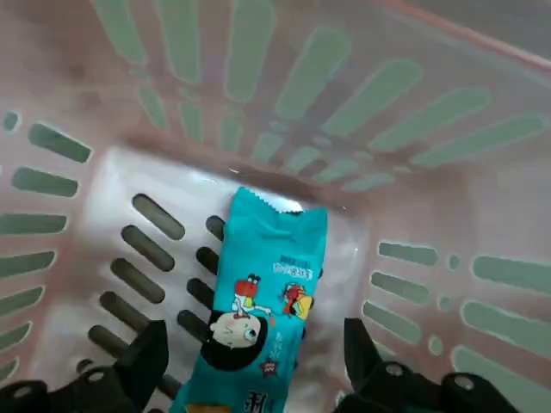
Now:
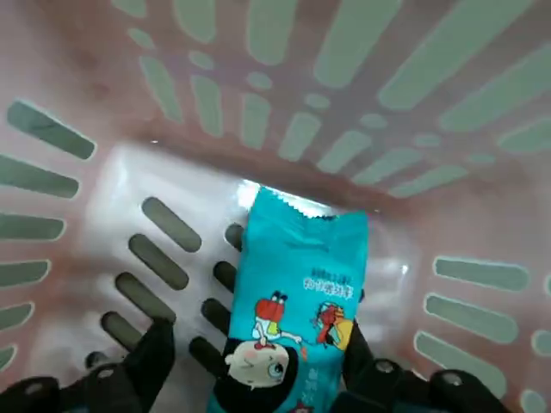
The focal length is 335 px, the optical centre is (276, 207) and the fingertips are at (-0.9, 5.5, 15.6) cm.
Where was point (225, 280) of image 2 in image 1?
[205, 263]
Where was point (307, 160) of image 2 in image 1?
[274, 163]
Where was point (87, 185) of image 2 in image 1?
[85, 185]
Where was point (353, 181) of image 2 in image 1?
[312, 179]
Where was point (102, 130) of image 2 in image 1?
[97, 137]
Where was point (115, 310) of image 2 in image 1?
[112, 290]
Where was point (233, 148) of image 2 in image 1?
[213, 152]
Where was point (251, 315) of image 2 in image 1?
[231, 292]
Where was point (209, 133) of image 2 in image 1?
[192, 140]
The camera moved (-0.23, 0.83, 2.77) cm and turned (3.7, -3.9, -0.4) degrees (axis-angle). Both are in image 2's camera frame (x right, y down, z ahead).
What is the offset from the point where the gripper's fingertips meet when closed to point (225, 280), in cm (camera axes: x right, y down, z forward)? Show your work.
Same point in image 1: (205, 263)
Lens distortion: small
With the camera's turn undone = (205, 263) rotated by (-3.7, 3.9, 0.4) degrees = (227, 284)
Shift in y = 284 - 280 = 4 px, too small to triangulate
Depth ~ 15.6 cm
Right of the camera = (x - centre x) * depth / focal length = (225 - 276) * 15.6 / 335 = -2.4 cm
Down from the camera = (y - centre y) * depth / focal length = (280 - 207) * 15.6 / 335 = 3.4 cm
Offset = (right, down, depth) - fingertips = (-2.4, 3.4, 15.6) - (-0.9, 5.5, 15.6) = (-1.5, -2.1, 0.0) cm
Would the fingertips close on that exact spot? no
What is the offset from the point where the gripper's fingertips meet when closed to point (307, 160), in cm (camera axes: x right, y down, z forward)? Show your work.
Same point in image 1: (274, 163)
Lens distortion: small
With the camera's turn undone = (274, 163) rotated by (-3.7, 3.9, 0.4) degrees = (297, 185)
Shift in y = 185 - 160 = 25 px
Pixels from centre = 185 - 207 = -22 px
Depth = (focal length * move down - pixels from centre * move ahead) / shift = (335 * 0.83 - (-22) * 2.77) / 25 = (278.05 - (-60.94)) / 25 = 338.99 / 25 = 13.6 cm
Right of the camera = (x - centre x) * depth / focal length = (307 - 276) * 13.6 / 335 = 1.3 cm
Down from the camera = (y - centre y) * depth / focal length = (160 - 207) * 13.6 / 335 = -1.9 cm
Offset = (right, down, depth) - fingertips = (1.3, -1.9, 13.6) - (-0.9, 5.5, 15.6) = (2.2, -7.4, -2.0) cm
Would the fingertips close on that exact spot? no
